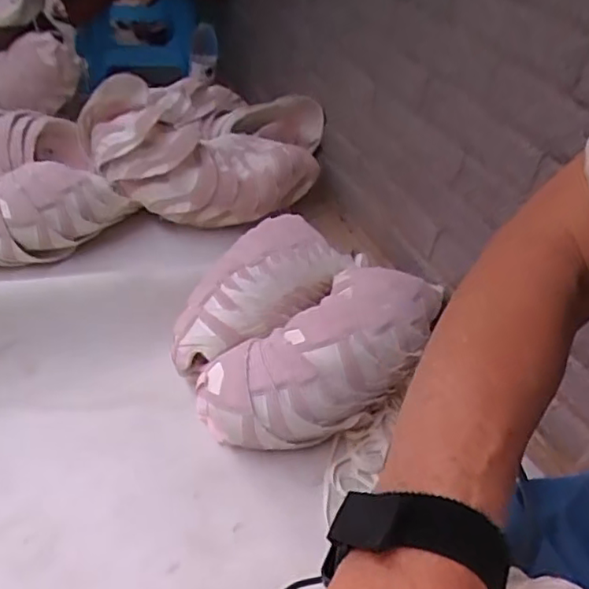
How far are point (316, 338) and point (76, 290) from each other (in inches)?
14.71

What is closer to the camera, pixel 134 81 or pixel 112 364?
pixel 112 364

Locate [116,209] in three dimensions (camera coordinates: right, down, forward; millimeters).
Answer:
(-308, -147, 1041)

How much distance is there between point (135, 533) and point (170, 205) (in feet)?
1.915

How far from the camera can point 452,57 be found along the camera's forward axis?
37.23 inches

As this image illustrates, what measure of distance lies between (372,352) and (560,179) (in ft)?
1.452

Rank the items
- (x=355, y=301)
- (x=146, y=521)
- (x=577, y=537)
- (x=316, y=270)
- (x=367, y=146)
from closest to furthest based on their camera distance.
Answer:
(x=577, y=537), (x=146, y=521), (x=355, y=301), (x=316, y=270), (x=367, y=146)

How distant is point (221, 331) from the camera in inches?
30.34

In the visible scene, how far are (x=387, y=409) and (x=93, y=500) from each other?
1.286ft

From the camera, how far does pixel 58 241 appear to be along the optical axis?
99.3cm

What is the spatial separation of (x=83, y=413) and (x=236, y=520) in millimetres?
259

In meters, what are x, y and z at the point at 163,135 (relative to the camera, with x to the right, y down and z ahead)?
(-0.242, -0.292, 1.104)

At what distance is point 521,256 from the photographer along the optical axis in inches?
11.20

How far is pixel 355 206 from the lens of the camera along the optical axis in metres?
1.217

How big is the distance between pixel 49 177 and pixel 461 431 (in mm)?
929

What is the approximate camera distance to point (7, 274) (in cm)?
99.9

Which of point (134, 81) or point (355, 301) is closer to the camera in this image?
point (355, 301)

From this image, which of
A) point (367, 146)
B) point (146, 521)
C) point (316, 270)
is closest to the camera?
point (146, 521)

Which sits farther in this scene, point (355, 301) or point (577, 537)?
point (355, 301)

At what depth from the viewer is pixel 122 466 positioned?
0.739 m

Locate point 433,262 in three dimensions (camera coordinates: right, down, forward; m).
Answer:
(0.229, -0.052, 0.986)

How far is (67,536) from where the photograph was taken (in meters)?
0.663

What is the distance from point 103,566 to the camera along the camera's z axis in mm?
646
